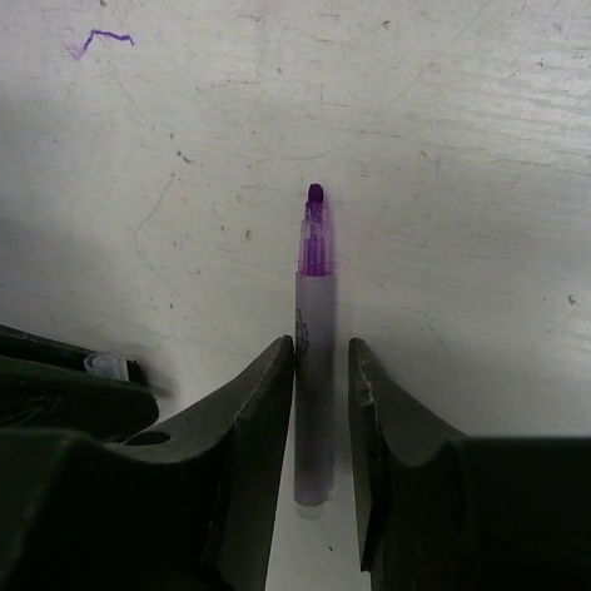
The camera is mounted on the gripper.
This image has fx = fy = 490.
gripper opening for the purple pen at (313, 303): 12 millimetres
the purple pen at (313, 303) maximum length: 105 millimetres
the purple pen at (313, 303) camera depth: 146 millimetres
